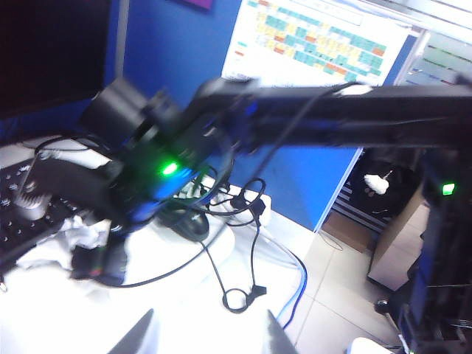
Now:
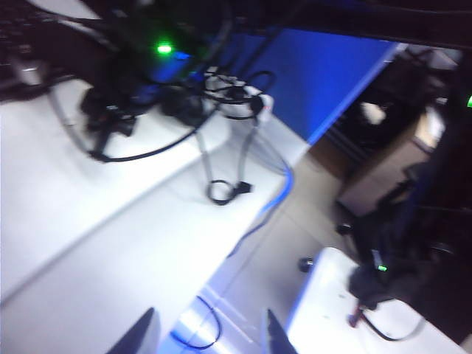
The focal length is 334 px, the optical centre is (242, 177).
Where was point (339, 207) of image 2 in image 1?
[372, 283]
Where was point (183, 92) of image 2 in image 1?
[188, 214]
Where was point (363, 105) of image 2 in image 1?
[366, 177]
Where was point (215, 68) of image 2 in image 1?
[215, 183]
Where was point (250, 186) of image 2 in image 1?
[265, 288]
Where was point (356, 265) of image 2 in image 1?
[390, 352]
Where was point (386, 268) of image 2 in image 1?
[413, 352]
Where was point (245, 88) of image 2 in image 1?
[244, 195]
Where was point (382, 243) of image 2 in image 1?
[405, 327]
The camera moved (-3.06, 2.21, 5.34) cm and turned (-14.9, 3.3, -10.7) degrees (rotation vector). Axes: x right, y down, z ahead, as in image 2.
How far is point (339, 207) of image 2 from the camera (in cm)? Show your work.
In image 1: (372, 283)
Lens distortion: small
Corrected for the turn = (372, 283) rotated by (14.9, -3.3, 10.7) degrees = (332, 211)
Disparity in x = 332 - 339 = -7 px, too small to triangulate
Depth by eye: about 185.0 cm
